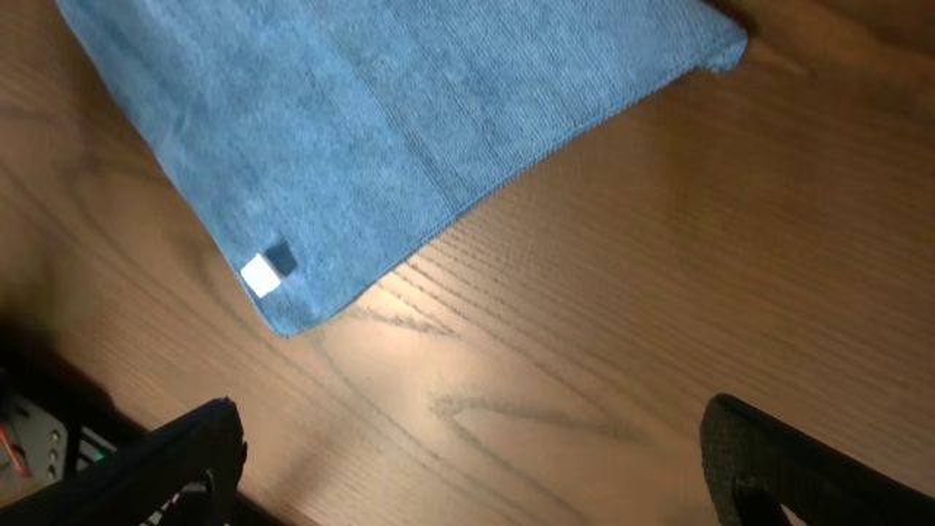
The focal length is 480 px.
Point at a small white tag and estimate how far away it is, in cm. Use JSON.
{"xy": [260, 276], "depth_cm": 28.7}
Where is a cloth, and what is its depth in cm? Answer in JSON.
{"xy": [339, 117], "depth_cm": 24.8}
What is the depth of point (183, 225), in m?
0.30
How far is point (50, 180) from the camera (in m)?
0.33
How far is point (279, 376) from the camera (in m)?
0.31
